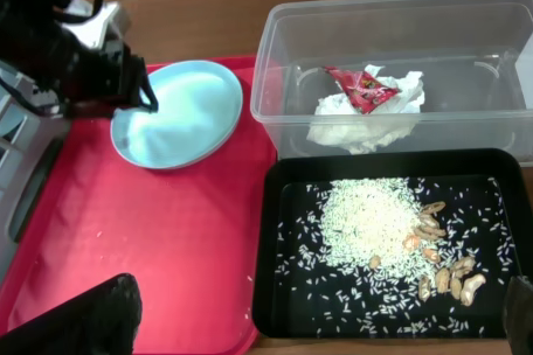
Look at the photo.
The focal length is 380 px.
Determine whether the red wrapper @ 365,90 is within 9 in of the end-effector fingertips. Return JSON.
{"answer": false}

